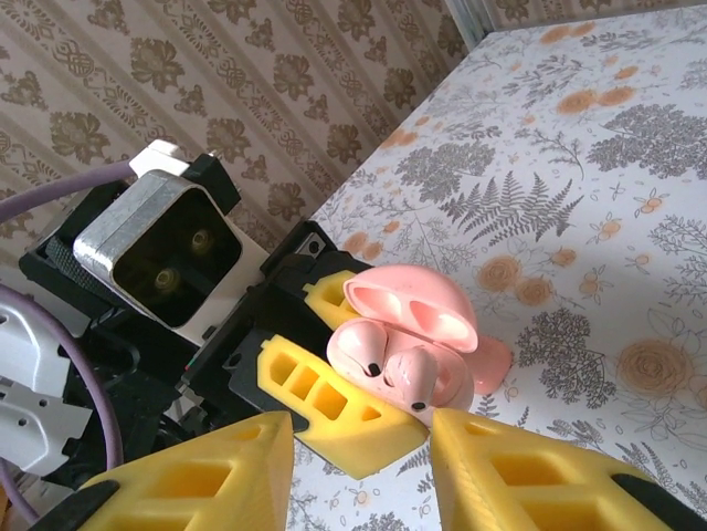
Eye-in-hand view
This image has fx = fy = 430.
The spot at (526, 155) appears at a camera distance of 0.476 meters.
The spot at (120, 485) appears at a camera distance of 0.062 meters.
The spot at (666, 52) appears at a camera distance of 0.448 meters.
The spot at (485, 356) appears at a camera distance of 0.330 meters.
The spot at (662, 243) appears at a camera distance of 0.324 meters.
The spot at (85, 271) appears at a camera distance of 0.207 meters.
